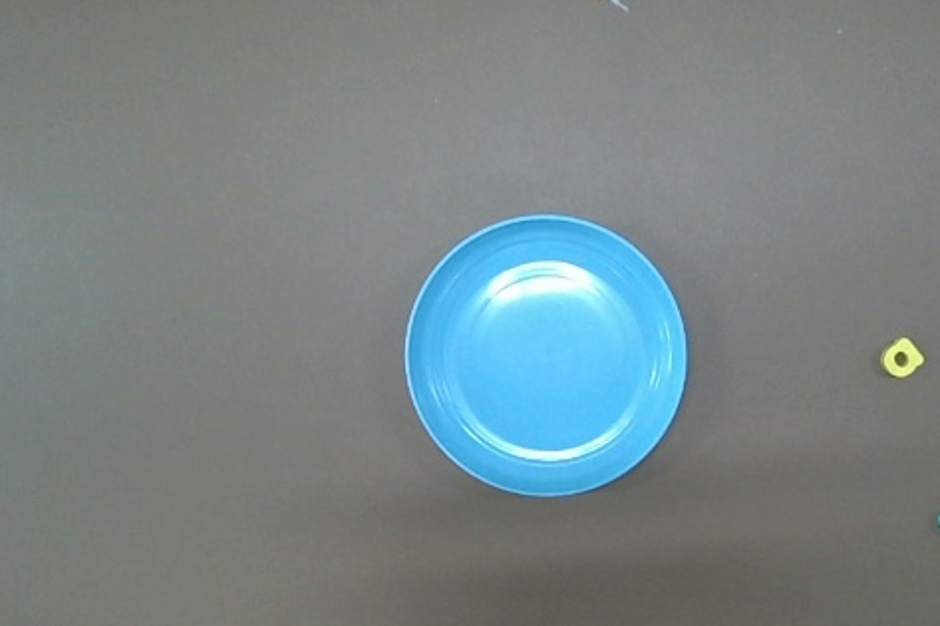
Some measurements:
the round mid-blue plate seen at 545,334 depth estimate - 21.9 inches
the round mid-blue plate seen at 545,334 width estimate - 7.8 inches
